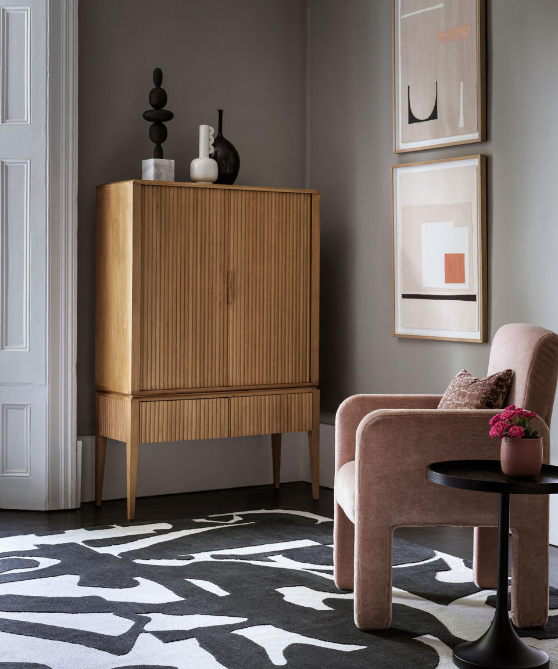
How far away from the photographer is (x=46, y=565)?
3.30 metres

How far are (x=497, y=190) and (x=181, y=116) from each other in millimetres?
1762

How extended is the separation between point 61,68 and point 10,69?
237 mm

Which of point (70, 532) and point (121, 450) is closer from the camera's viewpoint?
point (70, 532)

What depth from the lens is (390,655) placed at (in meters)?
2.48

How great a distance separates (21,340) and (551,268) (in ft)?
8.03

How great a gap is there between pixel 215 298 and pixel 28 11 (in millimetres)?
1611

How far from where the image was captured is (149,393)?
4145 mm

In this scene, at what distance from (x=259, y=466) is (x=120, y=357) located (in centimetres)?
120

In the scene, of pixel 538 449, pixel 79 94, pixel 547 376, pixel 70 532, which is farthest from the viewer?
pixel 79 94

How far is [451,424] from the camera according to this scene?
2.69 meters

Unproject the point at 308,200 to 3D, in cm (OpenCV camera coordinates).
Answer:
(15, -69, 461)

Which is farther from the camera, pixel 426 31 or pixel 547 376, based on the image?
pixel 426 31

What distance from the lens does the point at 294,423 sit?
15.0ft

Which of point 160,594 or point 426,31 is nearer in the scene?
point 160,594

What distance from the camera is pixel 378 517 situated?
8.68 feet

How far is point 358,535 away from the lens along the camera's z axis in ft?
8.66

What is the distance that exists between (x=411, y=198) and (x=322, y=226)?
0.80 meters

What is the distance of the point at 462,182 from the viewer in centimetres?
412

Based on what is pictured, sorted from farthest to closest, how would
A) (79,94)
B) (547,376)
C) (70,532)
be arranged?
(79,94) → (70,532) → (547,376)

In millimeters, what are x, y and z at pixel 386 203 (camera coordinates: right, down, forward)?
(557, -677, 4637)

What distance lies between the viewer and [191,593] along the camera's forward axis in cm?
298

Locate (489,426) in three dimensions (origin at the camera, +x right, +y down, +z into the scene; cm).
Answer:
(63, 28, 270)
